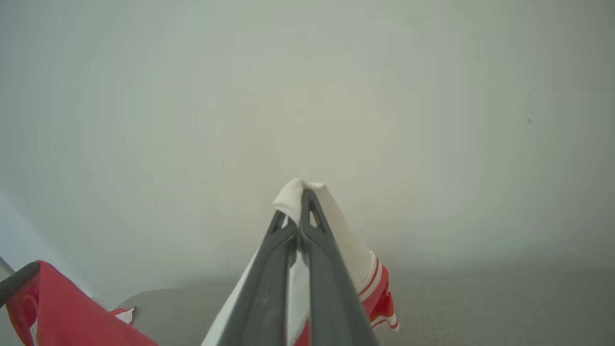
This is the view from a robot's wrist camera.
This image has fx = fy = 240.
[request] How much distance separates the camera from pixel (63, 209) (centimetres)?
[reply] 75.9
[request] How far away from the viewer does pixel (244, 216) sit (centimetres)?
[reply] 59.4
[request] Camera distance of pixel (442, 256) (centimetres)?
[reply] 51.7
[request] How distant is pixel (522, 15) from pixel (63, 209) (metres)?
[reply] 1.254
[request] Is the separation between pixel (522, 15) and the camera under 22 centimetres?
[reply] no
